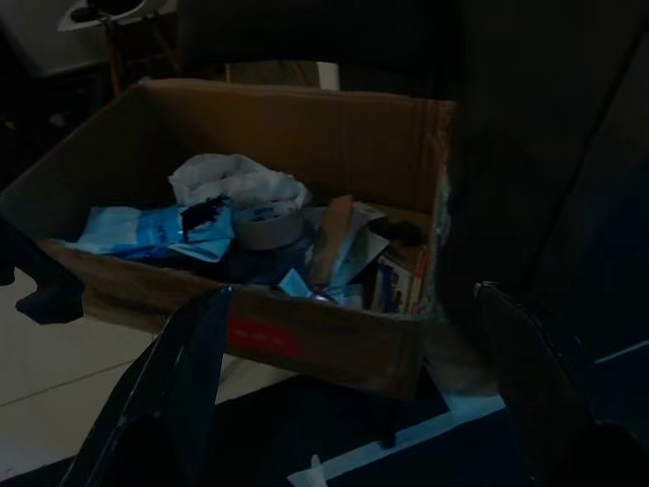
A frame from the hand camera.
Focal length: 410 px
(1) What's the camera depth reading for the blue wrapper at pixel (x=143, y=228)? [mm] A rough figure will do.
Solution: roughly 520 mm
(2) 1000 mm — is the spot at (x=217, y=230) closer than that to the camera?
Solution: yes
